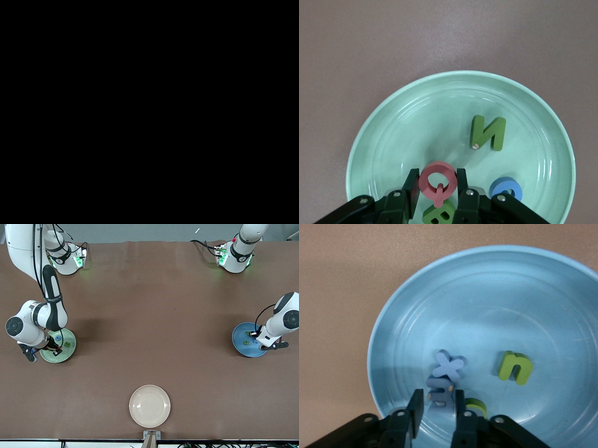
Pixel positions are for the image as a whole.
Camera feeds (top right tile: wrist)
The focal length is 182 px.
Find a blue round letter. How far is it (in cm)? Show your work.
Location: (505, 189)
Opposite edges: (490, 186), (521, 190)
Apparent span = √((521 - 490)² + (190 - 186)²) = 31 px
Physical span ≈ 3.0 cm
Depth = focal length × physical span / apparent span = 182 × 3.0 / 31 = 17.6 cm
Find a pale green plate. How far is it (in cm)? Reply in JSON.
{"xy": [392, 135], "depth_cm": 16.8}
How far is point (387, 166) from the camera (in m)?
0.173
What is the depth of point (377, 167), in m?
0.170
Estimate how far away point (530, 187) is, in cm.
18.1
